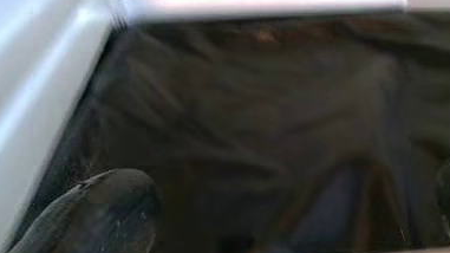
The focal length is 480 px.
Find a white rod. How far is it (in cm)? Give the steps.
Pixel: (139, 5)
Edges: (118, 5), (404, 7)
Span in pixels = √((404 - 118)² + (7 - 5)²) = 286 px
Physical span ≈ 34.4 cm
Distance = focal length · physical span / span in pixels = 480 · 34.4 / 286 = 57.7 cm
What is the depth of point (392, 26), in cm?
54.2
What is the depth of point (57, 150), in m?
0.318
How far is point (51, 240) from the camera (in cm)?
6.8
